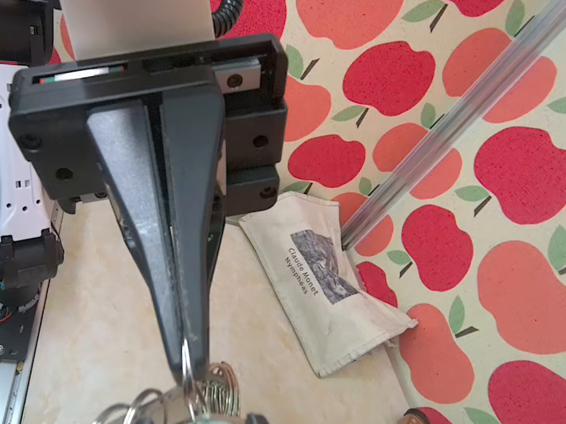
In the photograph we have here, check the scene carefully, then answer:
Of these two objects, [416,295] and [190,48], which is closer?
[190,48]

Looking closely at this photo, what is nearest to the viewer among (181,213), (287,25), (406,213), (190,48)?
(181,213)

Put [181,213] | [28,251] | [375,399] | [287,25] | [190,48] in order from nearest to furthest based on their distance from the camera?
[181,213] → [190,48] → [28,251] → [287,25] → [375,399]

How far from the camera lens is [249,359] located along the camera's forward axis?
0.69 m

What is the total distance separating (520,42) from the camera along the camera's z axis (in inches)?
32.86

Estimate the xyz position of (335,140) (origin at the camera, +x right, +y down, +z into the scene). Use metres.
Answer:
(0.105, -0.147, 0.898)

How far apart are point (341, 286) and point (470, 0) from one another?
0.53 metres

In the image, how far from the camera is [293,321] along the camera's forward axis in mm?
800

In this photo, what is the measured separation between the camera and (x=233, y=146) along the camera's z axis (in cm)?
16.1

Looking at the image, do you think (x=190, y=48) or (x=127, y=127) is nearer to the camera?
(x=127, y=127)

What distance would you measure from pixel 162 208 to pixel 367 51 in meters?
0.73

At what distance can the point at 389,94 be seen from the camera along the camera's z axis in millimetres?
851

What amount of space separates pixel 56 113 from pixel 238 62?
0.223ft

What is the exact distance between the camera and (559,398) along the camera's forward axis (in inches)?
27.47

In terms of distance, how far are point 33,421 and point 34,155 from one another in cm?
47.7

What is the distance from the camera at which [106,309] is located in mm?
594

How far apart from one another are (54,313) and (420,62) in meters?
0.78

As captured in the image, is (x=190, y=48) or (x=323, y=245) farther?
(x=323, y=245)

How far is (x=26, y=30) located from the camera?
380mm

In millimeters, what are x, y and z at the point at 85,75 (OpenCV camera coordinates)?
(-69, -45, 126)

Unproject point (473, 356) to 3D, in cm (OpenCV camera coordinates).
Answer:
(33.6, 25.1, 80.9)

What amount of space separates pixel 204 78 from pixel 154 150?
0.093ft

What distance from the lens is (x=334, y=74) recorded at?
78.3 centimetres
